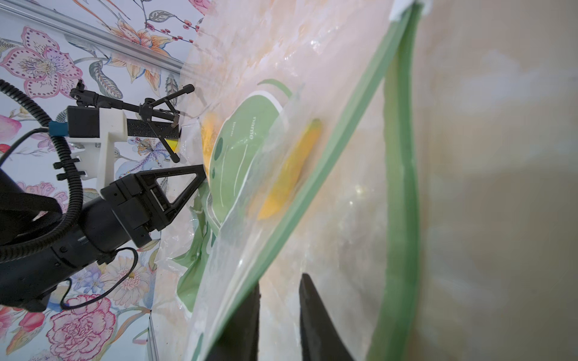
**Am I, at my fingertips, closer than 6.4 centimetres to the green zip strip seen at (390, 337)? True or false?**
True.

